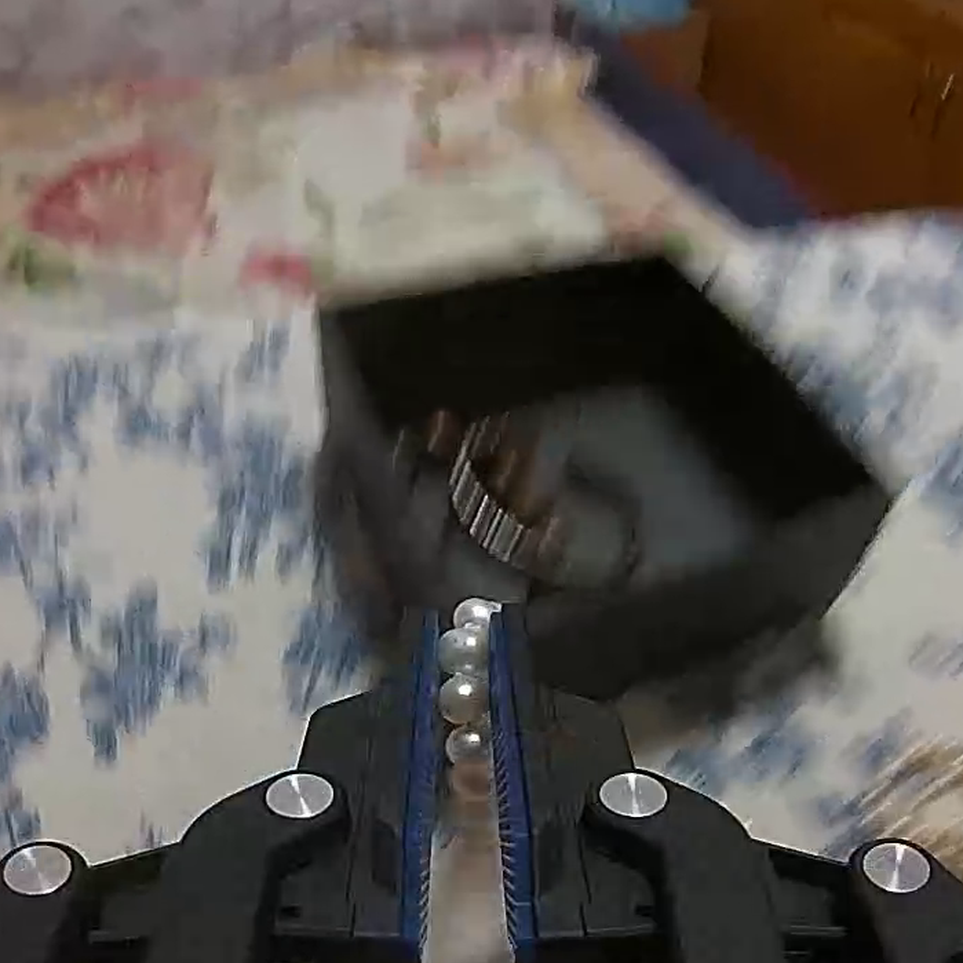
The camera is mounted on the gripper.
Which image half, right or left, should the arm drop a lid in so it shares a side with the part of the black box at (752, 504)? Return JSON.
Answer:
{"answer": "right"}
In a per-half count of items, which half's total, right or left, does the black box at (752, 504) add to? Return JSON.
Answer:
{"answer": "right"}
